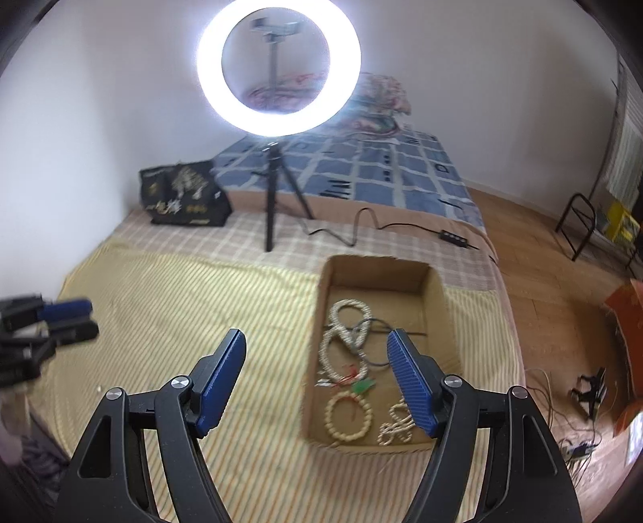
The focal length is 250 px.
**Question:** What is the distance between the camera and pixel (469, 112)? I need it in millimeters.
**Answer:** 1083 mm.

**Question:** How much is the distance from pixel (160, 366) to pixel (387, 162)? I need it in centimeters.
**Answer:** 91.2 cm.

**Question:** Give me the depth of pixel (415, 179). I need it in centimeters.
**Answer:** 74.6 cm.

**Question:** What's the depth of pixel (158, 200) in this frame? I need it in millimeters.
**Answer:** 492 mm.

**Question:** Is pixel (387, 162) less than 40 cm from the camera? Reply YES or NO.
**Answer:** NO.

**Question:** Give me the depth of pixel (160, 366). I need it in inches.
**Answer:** 11.5 in.

